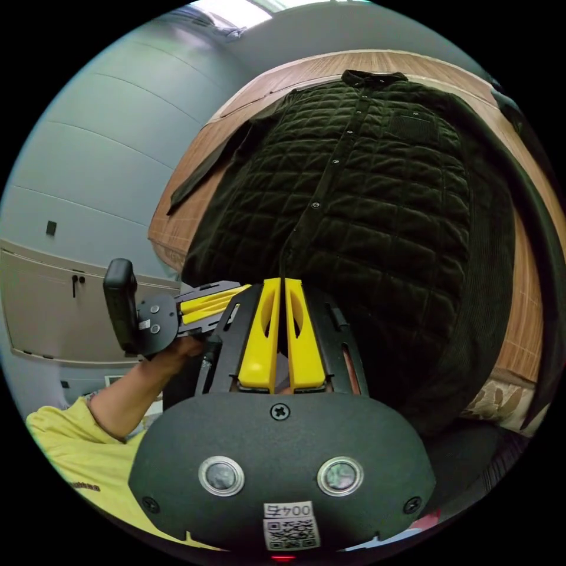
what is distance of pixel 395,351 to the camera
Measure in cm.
Approx. 14.0 cm

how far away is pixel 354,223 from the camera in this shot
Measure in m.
Approx. 0.181 m

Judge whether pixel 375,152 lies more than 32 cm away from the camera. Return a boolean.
False

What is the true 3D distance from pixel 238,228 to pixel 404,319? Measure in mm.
Approx. 281 mm

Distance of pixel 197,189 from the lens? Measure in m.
Approx. 0.418 m

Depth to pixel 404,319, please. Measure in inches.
Approx. 5.5 in

